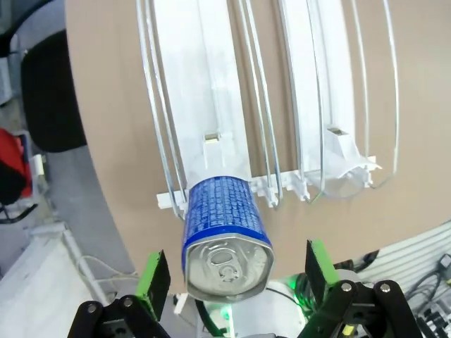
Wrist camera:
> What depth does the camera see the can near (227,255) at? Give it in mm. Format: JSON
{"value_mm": 125}
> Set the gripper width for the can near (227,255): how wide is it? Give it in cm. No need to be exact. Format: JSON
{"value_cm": 5}
